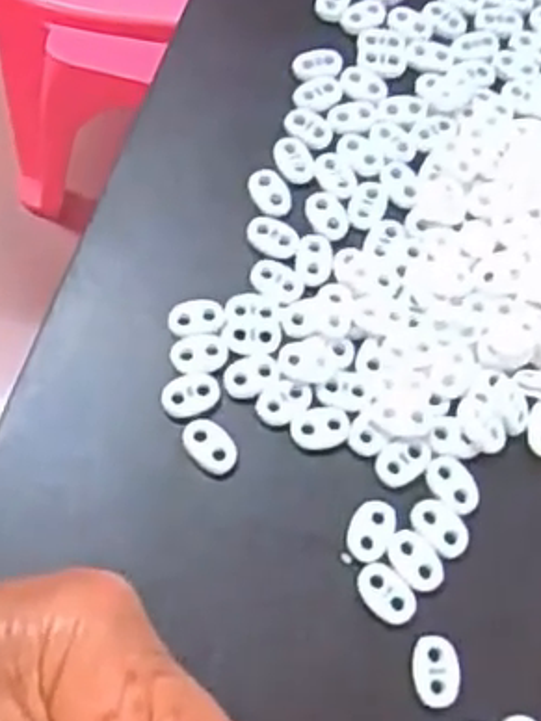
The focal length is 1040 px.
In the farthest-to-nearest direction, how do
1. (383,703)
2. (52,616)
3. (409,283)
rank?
(409,283) > (383,703) > (52,616)

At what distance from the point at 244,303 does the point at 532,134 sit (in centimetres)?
15.1

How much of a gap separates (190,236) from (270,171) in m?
0.045

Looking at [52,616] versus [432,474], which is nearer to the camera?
[52,616]

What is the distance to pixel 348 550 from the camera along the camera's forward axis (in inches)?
15.25

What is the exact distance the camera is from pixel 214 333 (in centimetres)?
41.2

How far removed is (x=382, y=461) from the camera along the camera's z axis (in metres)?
0.399

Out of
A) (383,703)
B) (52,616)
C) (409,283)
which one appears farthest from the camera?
(409,283)

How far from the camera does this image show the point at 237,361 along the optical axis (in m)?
0.408

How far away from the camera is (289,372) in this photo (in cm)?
40.5

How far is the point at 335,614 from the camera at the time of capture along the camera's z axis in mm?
382

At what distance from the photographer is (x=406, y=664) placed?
37.5 centimetres

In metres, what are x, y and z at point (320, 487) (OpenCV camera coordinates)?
(0.018, 0.047, 0.396)

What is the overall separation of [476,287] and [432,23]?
0.461 ft

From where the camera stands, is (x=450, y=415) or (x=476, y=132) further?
(x=476, y=132)

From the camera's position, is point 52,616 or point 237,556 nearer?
point 52,616

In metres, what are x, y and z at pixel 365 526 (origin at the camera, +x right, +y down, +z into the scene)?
(0.034, 0.060, 0.389)

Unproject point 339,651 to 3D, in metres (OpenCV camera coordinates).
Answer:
(0.024, 0.101, 0.377)

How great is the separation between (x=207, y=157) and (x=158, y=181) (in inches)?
0.95

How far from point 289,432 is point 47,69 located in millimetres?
726

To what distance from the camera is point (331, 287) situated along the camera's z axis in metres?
0.417

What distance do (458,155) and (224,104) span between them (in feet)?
0.356

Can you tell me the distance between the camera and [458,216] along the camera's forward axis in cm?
43.0
